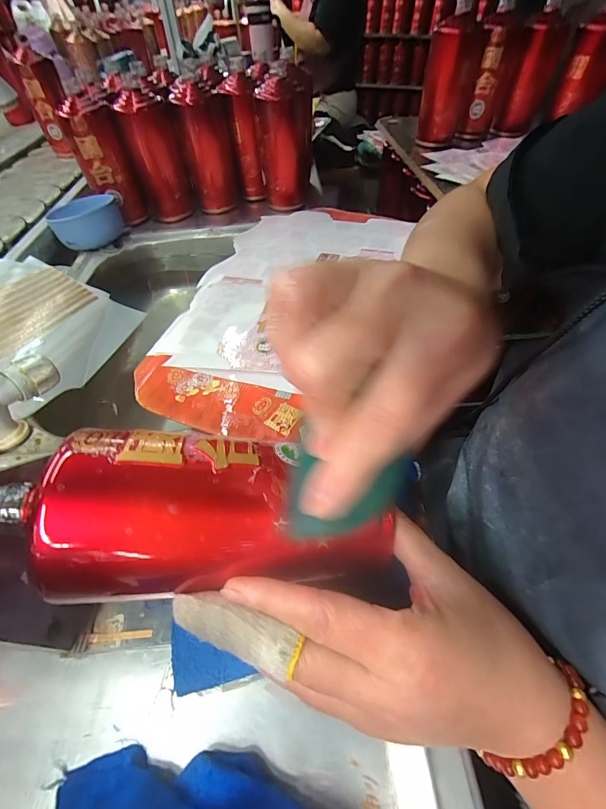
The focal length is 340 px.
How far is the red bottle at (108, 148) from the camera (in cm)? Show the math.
Edge pixels: (82, 88), (134, 226)
Real size ≈ 24.3 cm
Apparent size = sqrt((134 - 82)^2 + (226 - 88)^2) = 147 px
Depth = focal length * real size / apparent size = 340 * 24.3 / 147 = 56.2 cm
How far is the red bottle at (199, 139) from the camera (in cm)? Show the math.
Edge pixels: (189, 79), (227, 213)
Real size ≈ 24.7 cm
Apparent size = sqrt((227 - 189)^2 + (213 - 79)^2) = 139 px
Depth = focal length * real size / apparent size = 340 * 24.7 / 139 = 60.4 cm
